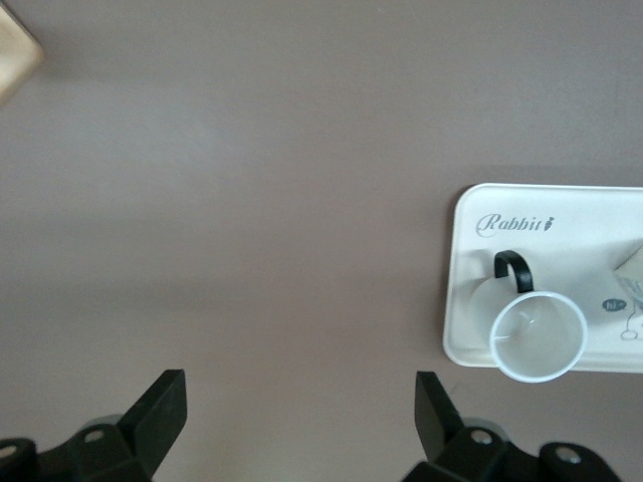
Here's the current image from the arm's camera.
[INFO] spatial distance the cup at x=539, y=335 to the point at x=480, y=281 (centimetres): 9.3
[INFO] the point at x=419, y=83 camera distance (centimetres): 42.3
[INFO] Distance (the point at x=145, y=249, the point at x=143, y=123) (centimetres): 14.8
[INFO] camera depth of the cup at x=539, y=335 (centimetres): 45.4
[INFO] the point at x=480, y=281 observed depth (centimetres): 45.9
